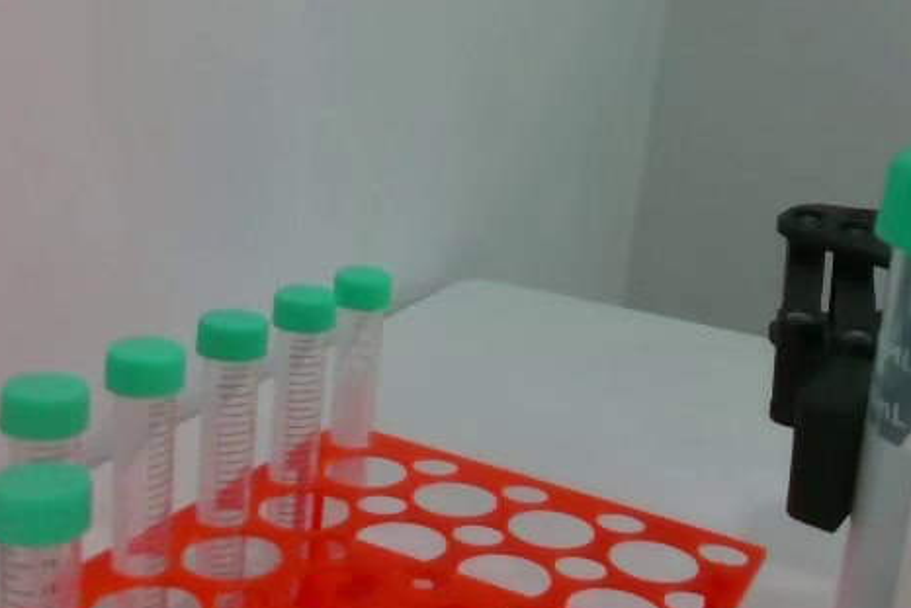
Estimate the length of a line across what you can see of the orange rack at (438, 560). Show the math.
True size ≈ 17.7 cm
Opposite edges: (176, 552), (761, 552)
Size in the image = 761 − 176 = 585 px
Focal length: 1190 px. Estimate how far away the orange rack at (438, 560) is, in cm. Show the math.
Distance = focal length × true size / size in the image = 1190 × 17.7 / 585 = 36.0 cm
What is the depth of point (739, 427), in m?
0.594
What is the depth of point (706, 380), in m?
0.649
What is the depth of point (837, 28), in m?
1.100
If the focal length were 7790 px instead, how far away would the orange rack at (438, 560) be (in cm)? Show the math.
Distance = focal length × true size / size in the image = 7790 × 17.7 / 585 = 235.7 cm
